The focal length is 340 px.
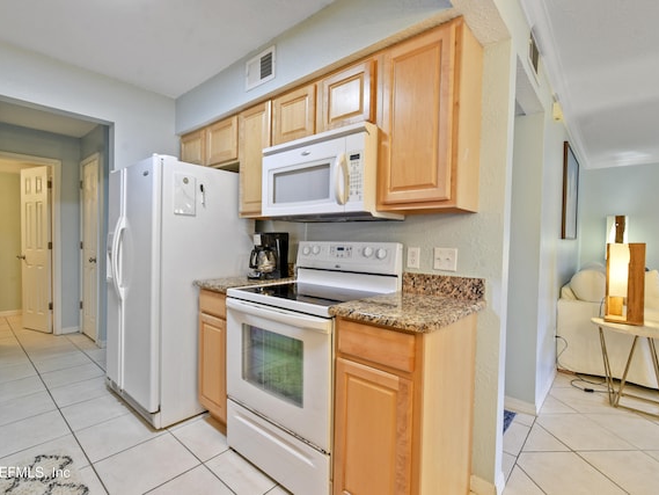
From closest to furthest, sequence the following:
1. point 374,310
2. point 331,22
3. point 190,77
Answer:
point 374,310 < point 331,22 < point 190,77

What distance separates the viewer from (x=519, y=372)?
2.46 m

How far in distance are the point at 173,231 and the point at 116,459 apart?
130cm

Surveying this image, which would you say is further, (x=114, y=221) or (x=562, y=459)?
(x=114, y=221)

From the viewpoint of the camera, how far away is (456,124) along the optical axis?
1.50 m

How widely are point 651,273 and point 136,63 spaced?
4.72 m

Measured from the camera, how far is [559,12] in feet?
6.40

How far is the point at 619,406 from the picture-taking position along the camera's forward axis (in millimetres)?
2593

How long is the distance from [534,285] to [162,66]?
124 inches

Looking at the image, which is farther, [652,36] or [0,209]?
[0,209]

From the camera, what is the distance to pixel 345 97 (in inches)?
72.2

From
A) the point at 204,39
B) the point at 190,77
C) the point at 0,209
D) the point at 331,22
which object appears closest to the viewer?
the point at 331,22

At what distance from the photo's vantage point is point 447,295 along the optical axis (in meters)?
1.74

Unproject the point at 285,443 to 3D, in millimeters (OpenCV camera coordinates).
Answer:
(-215, 937, 1605)

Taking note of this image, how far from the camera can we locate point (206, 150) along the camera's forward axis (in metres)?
2.82

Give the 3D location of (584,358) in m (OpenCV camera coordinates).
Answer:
(2.25, 0.98, 3.11)

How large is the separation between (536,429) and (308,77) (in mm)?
2651

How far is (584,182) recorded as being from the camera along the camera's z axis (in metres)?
5.59

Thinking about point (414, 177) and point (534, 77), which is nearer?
point (414, 177)

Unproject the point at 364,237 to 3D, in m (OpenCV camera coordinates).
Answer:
(0.21, -0.06, 2.10)

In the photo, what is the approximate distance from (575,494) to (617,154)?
4.92m

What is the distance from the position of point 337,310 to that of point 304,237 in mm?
1136

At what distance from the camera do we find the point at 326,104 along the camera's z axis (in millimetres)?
1918
